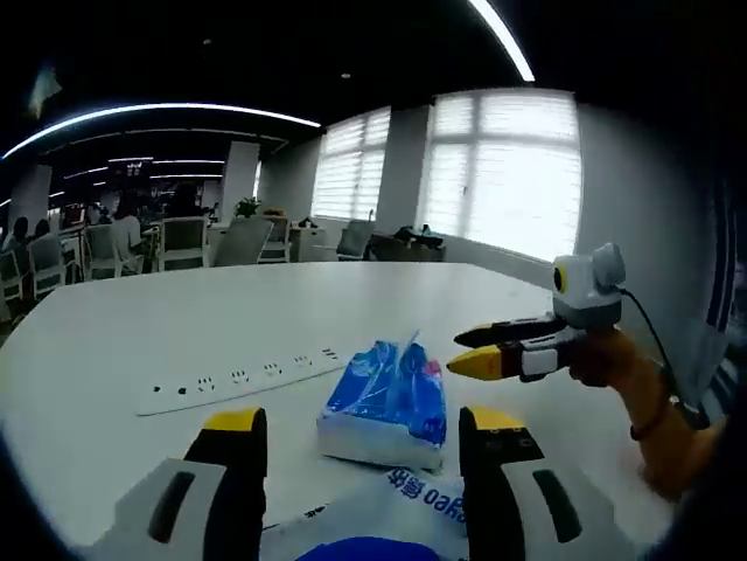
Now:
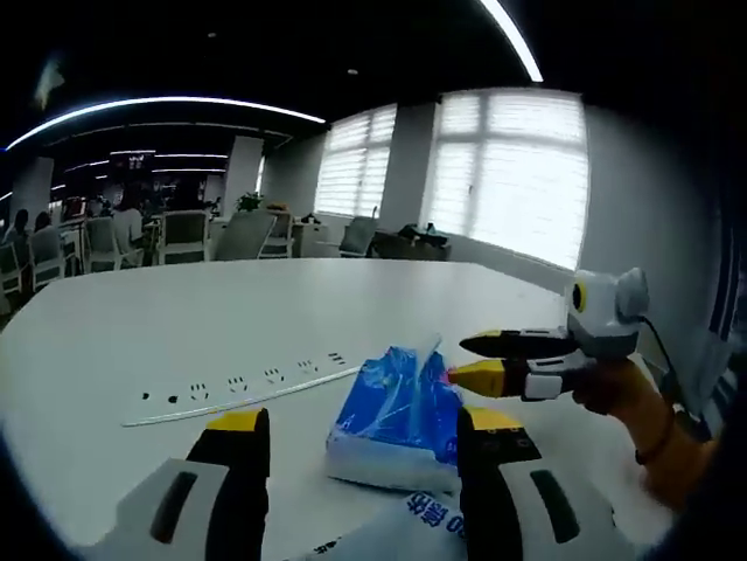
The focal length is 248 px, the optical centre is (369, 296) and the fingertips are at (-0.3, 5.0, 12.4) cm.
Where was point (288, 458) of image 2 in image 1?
[285, 439]
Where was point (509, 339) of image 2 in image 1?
[499, 329]
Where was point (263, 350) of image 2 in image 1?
[262, 347]
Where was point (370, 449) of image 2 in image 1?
[354, 426]
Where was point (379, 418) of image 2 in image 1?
[361, 398]
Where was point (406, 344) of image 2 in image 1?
[391, 338]
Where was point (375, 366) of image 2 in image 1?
[362, 358]
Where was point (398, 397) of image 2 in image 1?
[378, 381]
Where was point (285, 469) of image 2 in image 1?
[282, 448]
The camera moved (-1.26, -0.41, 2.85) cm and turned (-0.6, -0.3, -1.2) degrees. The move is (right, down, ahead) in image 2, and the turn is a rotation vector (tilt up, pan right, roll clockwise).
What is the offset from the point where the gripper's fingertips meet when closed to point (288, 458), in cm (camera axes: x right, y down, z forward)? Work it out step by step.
Same point in image 1: (285, 439)
Lens distortion: too large to triangulate
Depth ≈ 15.3 cm
Right of the camera ≈ -6.2 cm
Down from the camera ≈ 12.4 cm
Offset = (right, down, depth) − fingertips = (-6.2, 12.4, 15.3) − (-0.3, 5.0, 12.4) = (-5.9, 7.4, 2.9) cm
Would closing now pinch that exact spot? no
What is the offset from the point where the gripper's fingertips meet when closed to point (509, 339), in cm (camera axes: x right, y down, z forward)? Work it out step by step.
Same point in image 1: (499, 329)
Lens distortion: too large to triangulate
Depth ≈ 21.9 cm
Right of the camera ≈ 14.1 cm
Down from the camera ≈ 4.3 cm
Offset = (right, down, depth) − fingertips = (14.1, 4.3, 21.9) − (-0.3, 5.0, 12.4) = (14.4, -0.7, 9.5) cm
Would closing now pinch that exact spot? no
